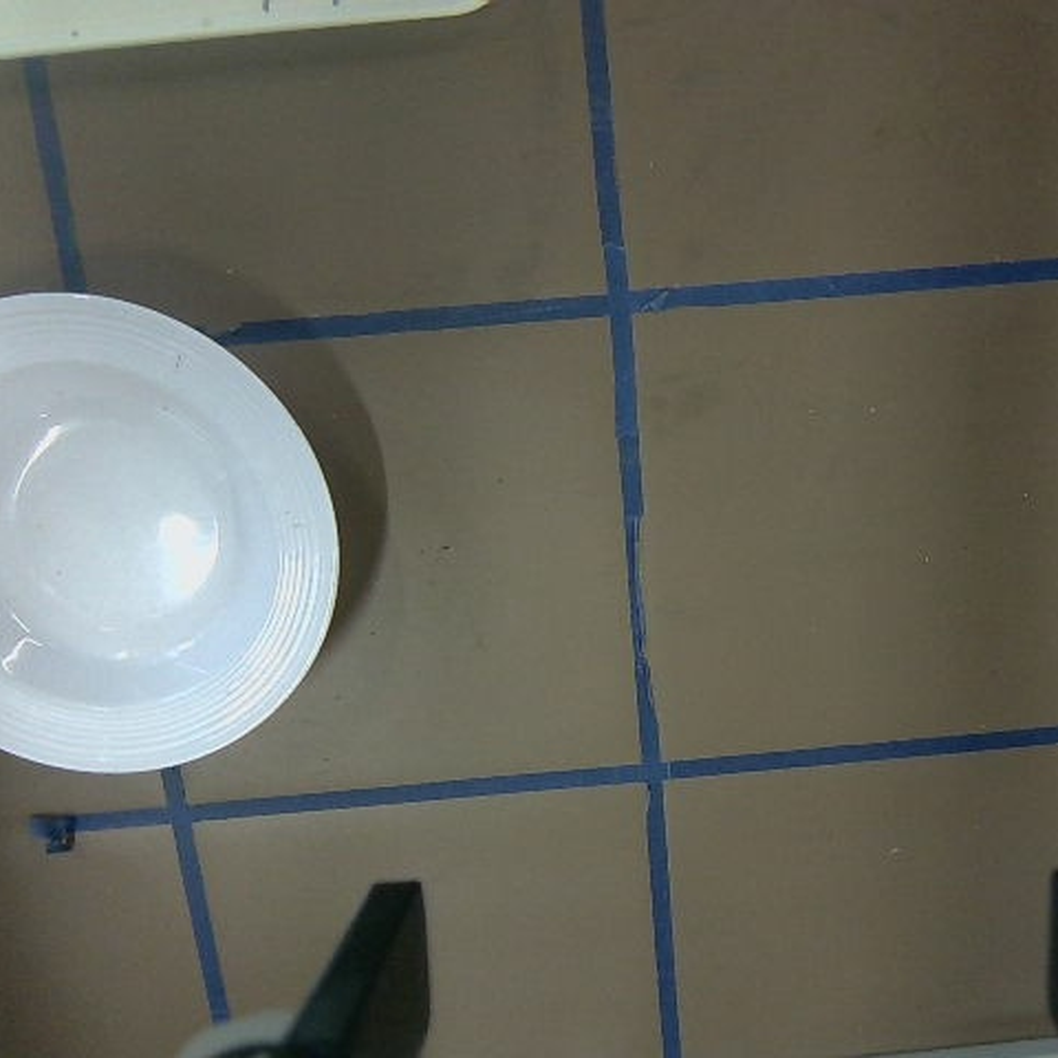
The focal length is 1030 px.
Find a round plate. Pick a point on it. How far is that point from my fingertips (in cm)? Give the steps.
Where the fingertips would meet: pixel (730, 898), depth ≈ 16.0 cm
Round plate: pixel (124, 565), depth ≈ 48.7 cm
Forward = object depth - fingertip depth = 48.7 - 16.0 = 32.7 cm
Right of the fingertips ≈ -26.4 cm
Down from the fingertips ≈ -4.0 cm
Straight-line distance = √(forward² + right² + down²) = √(32.7² + (-26.4)² + (-4.0)²) = 42.2 cm
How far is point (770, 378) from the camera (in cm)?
48.9
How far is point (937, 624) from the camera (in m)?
0.522
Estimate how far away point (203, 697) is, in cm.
48.5
